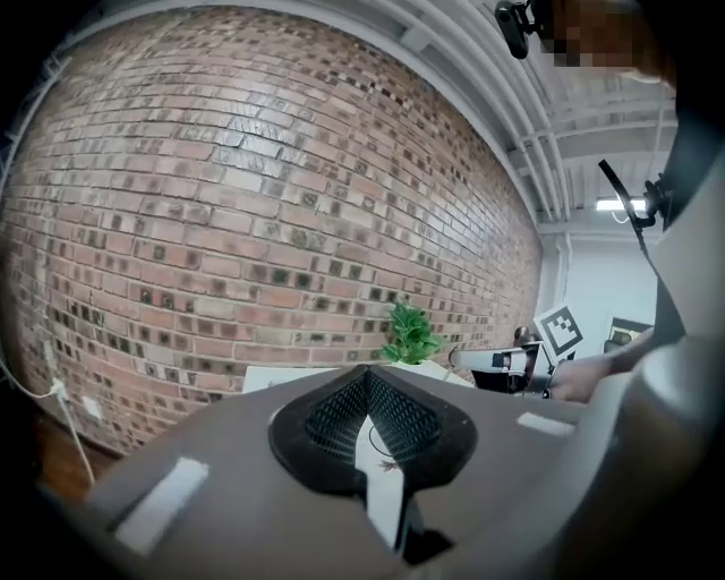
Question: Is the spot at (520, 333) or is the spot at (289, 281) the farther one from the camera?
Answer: The spot at (289, 281)

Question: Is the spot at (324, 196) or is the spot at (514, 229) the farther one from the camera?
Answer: The spot at (514, 229)

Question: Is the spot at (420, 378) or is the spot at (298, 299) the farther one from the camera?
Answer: The spot at (298, 299)

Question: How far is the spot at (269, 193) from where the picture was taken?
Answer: 41.1 centimeters

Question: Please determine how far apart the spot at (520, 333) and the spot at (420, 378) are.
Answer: 24.5 centimeters

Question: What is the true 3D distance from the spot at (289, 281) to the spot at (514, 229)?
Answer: 190.5 centimeters

